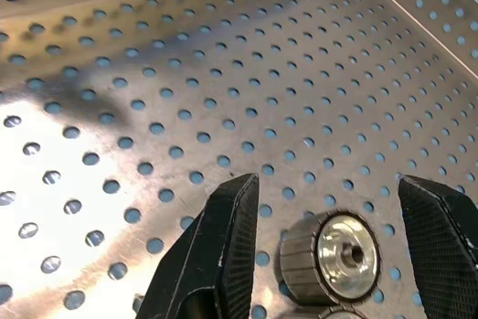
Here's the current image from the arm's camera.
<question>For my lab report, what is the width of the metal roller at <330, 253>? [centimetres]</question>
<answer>The metal roller at <330, 253>: about 3.9 cm.</answer>
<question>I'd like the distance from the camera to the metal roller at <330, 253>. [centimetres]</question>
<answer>13.3 cm, roughly.</answer>
